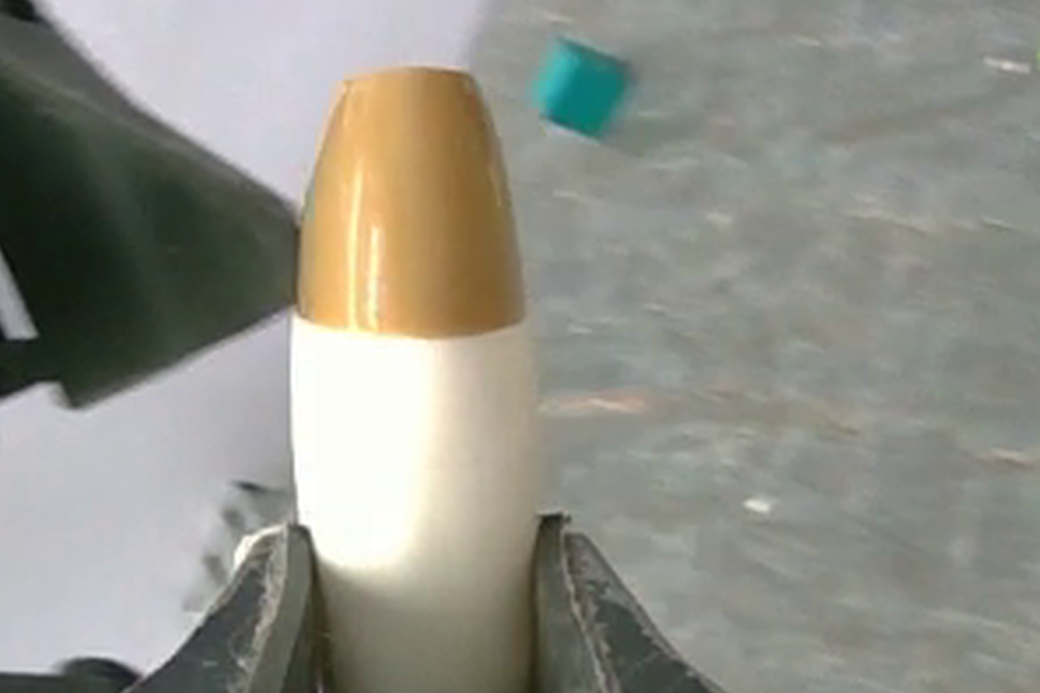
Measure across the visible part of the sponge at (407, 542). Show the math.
Real size ≈ 2.0 cm
Opposite edges: (313, 542), (537, 542)
Size in pixels = 537 - 313 = 224 px
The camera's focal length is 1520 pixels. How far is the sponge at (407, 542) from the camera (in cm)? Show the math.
Distance from the camera = focal length * real size / size in pixels = 1520 * 2.0 / 224 = 13.6 cm
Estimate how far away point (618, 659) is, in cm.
10.7
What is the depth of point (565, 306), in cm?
56.2
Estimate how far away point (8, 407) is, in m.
0.811
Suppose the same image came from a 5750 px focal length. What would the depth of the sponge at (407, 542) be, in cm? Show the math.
Distance from the camera = focal length * real size / size in pixels = 5750 * 2.0 / 224 = 51.3 cm
